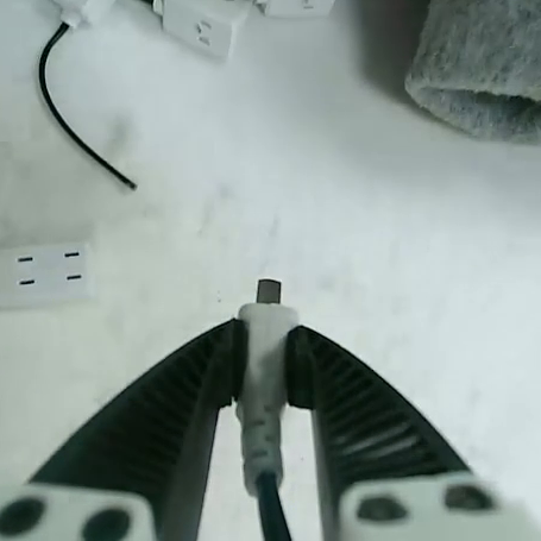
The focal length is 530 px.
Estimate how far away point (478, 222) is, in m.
0.351
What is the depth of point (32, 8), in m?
0.321
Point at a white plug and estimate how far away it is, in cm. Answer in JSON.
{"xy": [263, 369], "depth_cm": 13.0}
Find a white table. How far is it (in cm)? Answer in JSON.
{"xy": [469, 268], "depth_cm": 34.0}
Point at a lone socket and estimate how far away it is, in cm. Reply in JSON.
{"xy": [39, 272], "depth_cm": 27.3}
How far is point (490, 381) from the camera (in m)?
0.322
